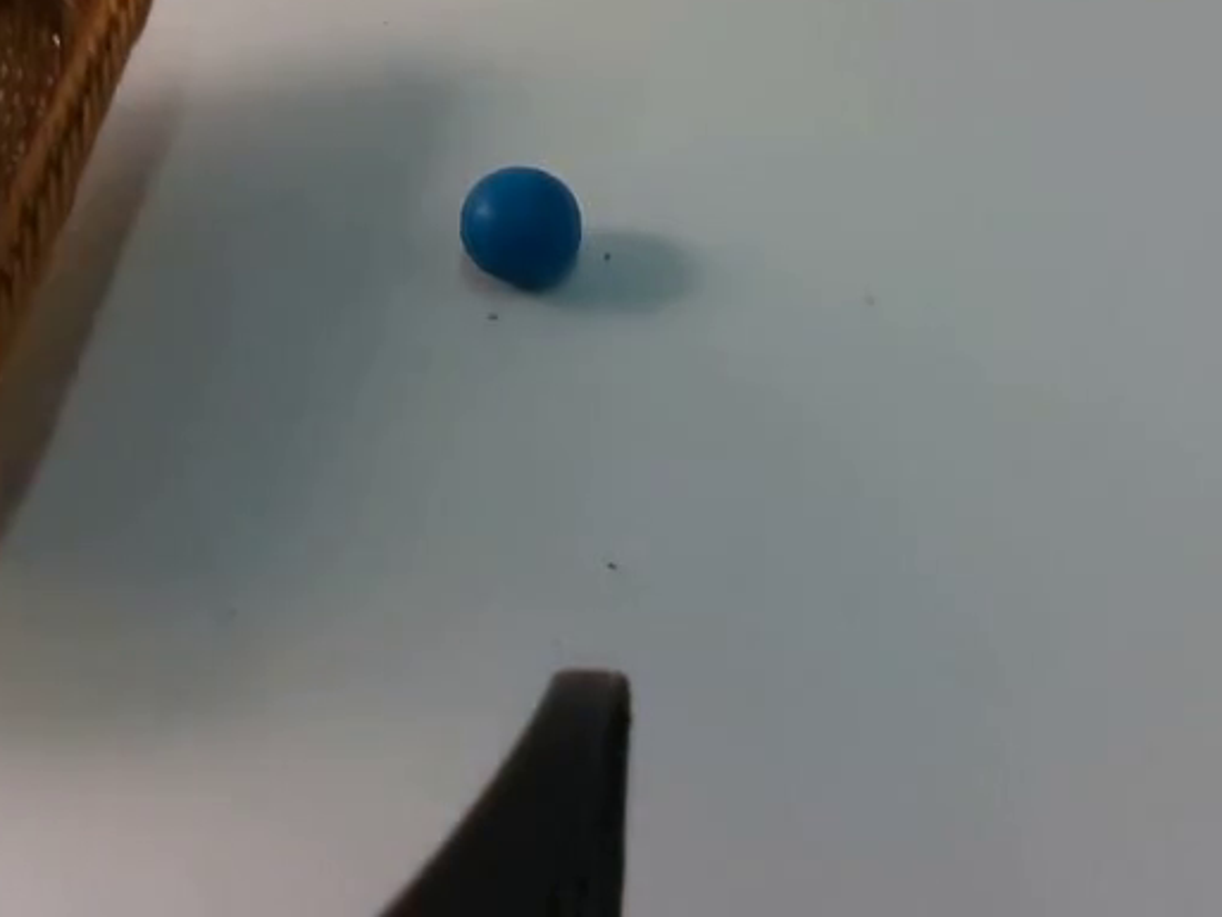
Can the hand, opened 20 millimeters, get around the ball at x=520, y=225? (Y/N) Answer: N
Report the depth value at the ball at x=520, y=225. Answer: 19.9 inches
